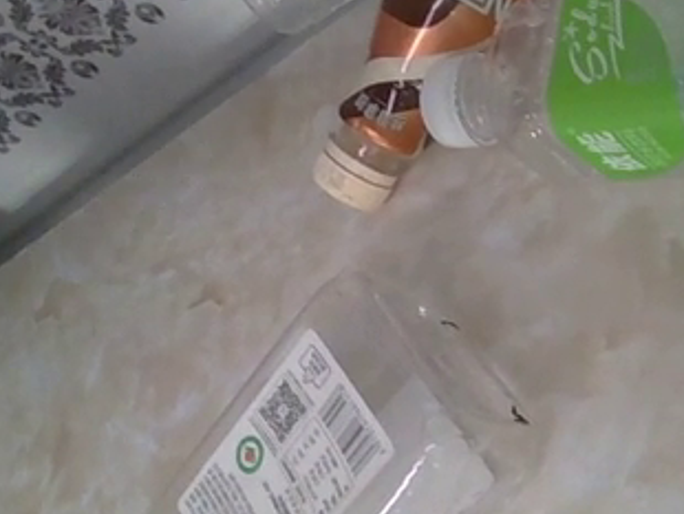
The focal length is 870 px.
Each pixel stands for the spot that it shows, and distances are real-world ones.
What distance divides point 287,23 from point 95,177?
21.7cm

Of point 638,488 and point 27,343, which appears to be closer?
point 638,488

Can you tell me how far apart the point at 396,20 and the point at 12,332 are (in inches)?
14.32

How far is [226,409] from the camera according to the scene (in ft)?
1.239

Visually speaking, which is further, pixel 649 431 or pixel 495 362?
pixel 495 362

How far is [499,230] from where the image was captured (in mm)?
319

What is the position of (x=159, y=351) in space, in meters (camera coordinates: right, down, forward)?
(-0.090, 0.048, 0.450)

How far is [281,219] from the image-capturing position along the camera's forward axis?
41.5 cm

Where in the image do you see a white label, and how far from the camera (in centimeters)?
[307,501], 27.3 centimeters

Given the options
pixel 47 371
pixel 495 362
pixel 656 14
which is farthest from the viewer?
pixel 47 371

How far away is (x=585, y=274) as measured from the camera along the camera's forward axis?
286 millimetres

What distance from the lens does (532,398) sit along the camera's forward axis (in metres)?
0.285

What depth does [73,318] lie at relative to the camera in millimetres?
523

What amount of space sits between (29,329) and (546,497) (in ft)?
1.261

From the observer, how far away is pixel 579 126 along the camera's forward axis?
0.245 meters

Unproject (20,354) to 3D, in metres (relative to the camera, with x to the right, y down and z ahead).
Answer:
(-0.194, 0.060, 0.554)

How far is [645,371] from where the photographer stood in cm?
25.9

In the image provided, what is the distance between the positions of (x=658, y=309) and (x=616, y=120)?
6.5 centimetres
